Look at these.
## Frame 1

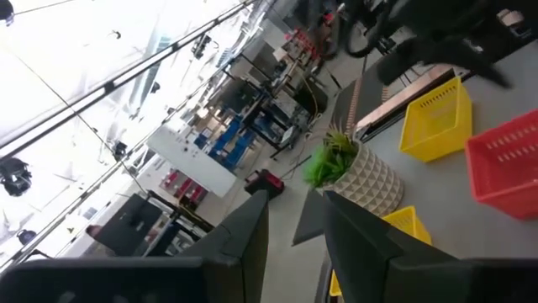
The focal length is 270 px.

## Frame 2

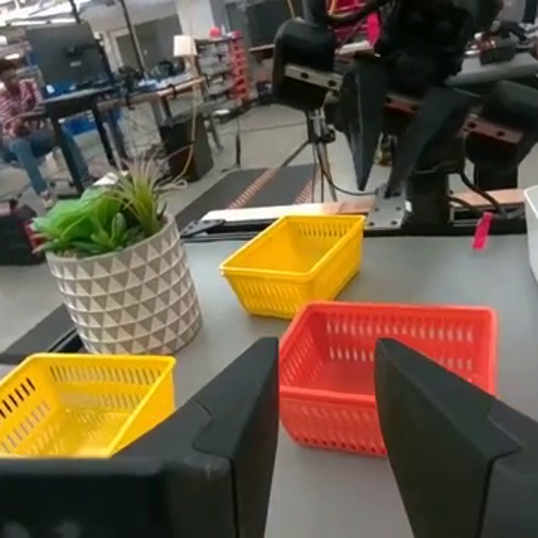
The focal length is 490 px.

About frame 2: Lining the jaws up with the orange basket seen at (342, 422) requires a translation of 1.1 inches to the right and 5.7 inches down.
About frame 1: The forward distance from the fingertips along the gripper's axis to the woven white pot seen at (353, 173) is 13.6 inches.
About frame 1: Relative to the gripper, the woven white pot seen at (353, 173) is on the right.
